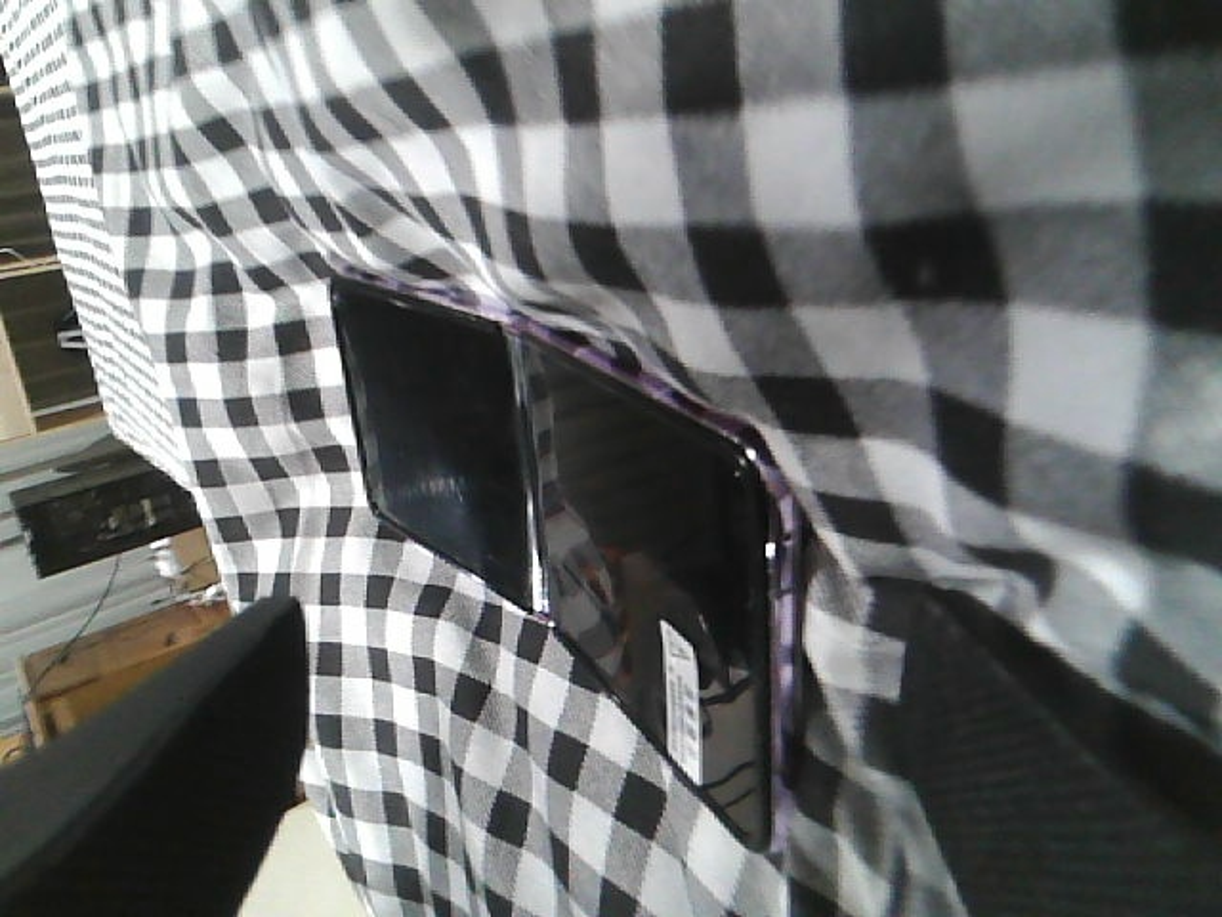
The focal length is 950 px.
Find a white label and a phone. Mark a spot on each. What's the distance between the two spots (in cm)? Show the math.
White label: pixel (680, 669), depth ≈ 16.6 cm
Phone: pixel (625, 511), depth ≈ 17.5 cm
Difference across the image ≈ 2.9 cm
Depth difference = 17.5 − 16.6 = 0.9 cm
Distance = √(difference across the image² + depth difference²) = √(2.9² + 0.9²) = 3.0 cm
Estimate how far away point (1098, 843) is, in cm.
8.2
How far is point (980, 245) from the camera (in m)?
0.08
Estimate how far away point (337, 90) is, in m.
0.13
